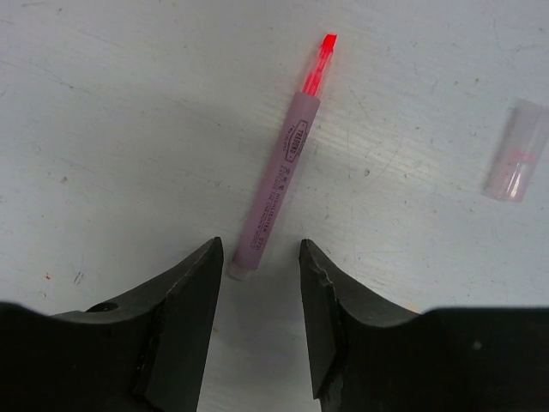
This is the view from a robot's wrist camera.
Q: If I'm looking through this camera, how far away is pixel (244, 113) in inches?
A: 5.5
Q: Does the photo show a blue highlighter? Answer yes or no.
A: no
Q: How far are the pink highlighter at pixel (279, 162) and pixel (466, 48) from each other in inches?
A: 3.5
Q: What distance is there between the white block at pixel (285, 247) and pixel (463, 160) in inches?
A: not visible
